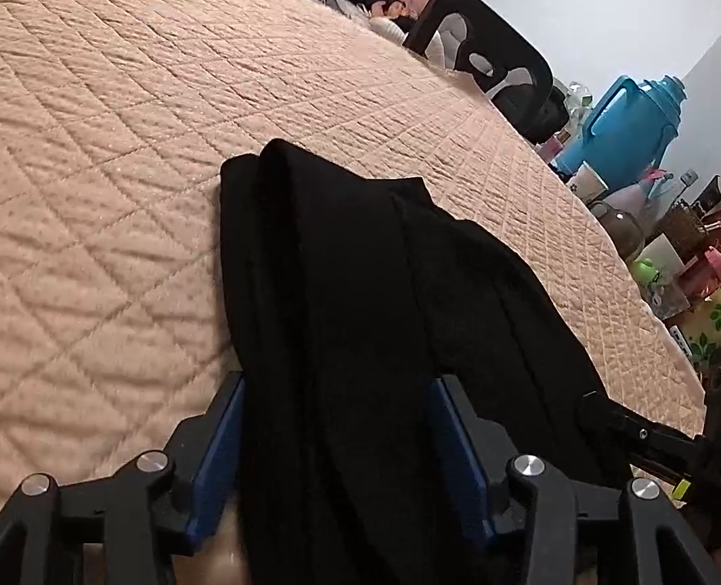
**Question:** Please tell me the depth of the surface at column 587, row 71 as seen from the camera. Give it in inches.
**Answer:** 83.1 in.

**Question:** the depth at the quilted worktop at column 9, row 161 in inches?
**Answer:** 4.2 in.

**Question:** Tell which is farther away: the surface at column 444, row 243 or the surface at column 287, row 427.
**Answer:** The surface at column 444, row 243.

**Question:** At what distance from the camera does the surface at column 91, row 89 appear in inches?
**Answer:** 6.1 in.

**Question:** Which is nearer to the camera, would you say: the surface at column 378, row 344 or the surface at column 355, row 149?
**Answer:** The surface at column 378, row 344.

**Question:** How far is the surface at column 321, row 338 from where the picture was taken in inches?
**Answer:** 4.8 in.

